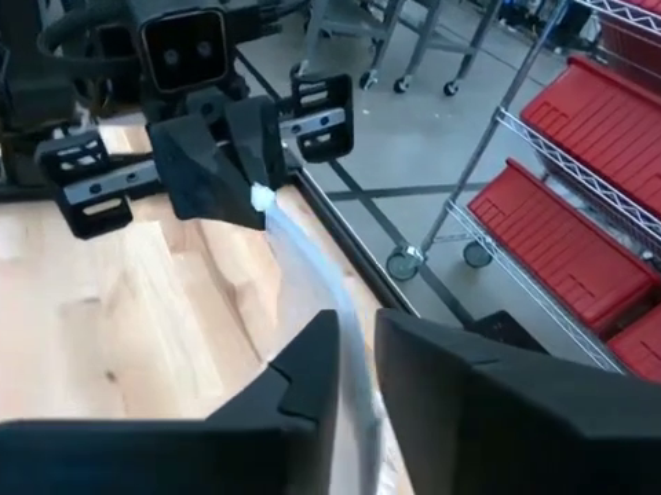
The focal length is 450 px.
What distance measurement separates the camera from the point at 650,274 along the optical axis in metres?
1.132

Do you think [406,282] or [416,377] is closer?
[416,377]

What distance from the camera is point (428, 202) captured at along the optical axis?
2.268m

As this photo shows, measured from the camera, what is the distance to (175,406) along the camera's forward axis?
393 mm

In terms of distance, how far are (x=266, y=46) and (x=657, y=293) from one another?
297.3 cm

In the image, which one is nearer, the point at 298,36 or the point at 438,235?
the point at 438,235

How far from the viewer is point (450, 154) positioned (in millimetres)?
2809

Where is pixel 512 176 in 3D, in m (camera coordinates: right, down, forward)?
(0.568, -0.221, 1.415)

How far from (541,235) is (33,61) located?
1.282m

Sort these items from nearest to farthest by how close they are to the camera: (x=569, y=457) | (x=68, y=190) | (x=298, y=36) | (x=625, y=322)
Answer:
1. (x=569, y=457)
2. (x=68, y=190)
3. (x=625, y=322)
4. (x=298, y=36)

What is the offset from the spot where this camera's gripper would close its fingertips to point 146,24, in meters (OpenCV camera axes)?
(-0.101, -0.135, 0.116)

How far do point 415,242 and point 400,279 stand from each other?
11.45 inches

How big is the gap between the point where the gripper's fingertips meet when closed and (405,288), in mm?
1640

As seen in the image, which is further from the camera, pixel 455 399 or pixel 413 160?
pixel 413 160

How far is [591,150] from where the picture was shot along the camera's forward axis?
1.136m

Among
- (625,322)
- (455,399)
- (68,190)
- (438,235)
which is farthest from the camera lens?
(438,235)

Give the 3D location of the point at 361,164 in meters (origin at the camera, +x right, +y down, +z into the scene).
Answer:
(0.162, -0.442, 2.390)

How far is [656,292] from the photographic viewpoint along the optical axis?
1.147 m

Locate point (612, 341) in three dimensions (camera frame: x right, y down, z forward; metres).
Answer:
(0.713, 0.240, 1.152)

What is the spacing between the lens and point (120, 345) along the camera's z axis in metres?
0.421

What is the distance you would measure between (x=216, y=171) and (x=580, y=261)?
4.125 feet

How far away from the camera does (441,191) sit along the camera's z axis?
239.6cm

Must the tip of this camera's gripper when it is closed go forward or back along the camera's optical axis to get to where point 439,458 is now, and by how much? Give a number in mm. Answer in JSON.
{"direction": "back", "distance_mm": 47}

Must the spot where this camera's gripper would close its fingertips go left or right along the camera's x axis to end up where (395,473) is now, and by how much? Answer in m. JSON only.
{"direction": "right", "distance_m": 0.053}

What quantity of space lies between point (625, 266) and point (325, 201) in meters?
0.912

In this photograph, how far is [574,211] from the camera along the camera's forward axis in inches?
50.12

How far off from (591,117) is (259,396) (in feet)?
4.384
